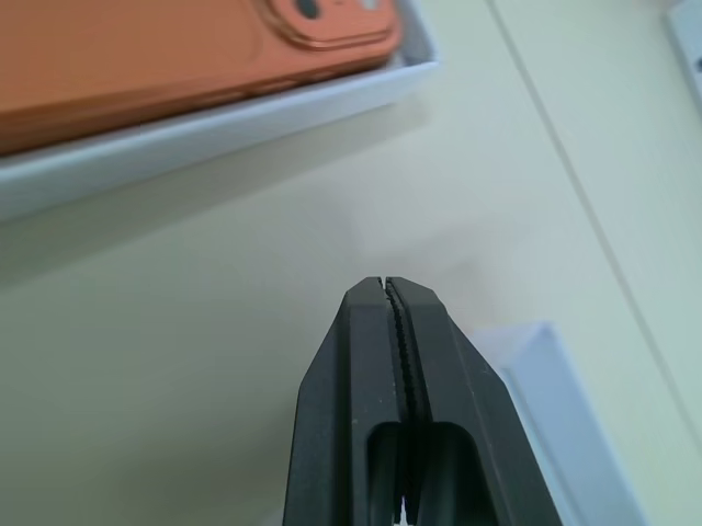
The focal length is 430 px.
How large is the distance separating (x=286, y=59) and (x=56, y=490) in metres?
0.102

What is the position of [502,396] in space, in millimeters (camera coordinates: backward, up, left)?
(-65, -20, -24)

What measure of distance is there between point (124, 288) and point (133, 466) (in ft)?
0.118

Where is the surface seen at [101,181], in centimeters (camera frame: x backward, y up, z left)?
(-9.0, 1.7, 5.1)

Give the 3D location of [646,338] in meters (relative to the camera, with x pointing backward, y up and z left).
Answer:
(-0.197, -0.035, -0.138)

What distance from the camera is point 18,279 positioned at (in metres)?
0.083

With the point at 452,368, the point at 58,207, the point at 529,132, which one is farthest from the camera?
the point at 529,132

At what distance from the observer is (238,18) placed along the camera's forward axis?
0.320 feet

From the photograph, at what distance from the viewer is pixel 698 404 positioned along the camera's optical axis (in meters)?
0.206

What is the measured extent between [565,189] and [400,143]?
0.093m

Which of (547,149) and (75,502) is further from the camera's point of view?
(547,149)

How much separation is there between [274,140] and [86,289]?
2.33 inches

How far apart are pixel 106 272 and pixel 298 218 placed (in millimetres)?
48

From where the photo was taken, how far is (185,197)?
4.03 inches

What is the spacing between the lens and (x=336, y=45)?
113 mm

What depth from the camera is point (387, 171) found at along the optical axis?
0.448 feet

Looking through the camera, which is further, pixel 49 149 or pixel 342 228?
pixel 342 228

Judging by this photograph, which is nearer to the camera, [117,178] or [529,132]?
[117,178]

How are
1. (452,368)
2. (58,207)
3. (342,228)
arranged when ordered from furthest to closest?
(342,228), (58,207), (452,368)

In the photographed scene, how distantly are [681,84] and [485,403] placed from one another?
0.357 m

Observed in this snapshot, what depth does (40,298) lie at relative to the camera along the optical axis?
0.276 feet

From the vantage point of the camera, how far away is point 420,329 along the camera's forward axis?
0.234 feet

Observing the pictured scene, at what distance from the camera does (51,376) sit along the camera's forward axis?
0.082 metres
